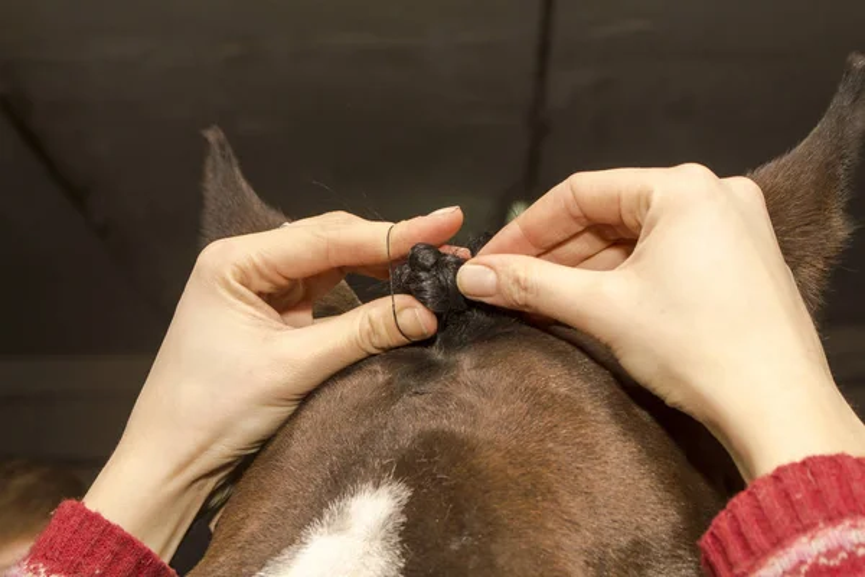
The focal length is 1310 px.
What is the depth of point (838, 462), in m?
0.368
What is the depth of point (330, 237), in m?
0.450
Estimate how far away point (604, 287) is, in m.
0.405
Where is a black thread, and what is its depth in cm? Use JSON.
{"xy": [392, 286], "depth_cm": 43.0}
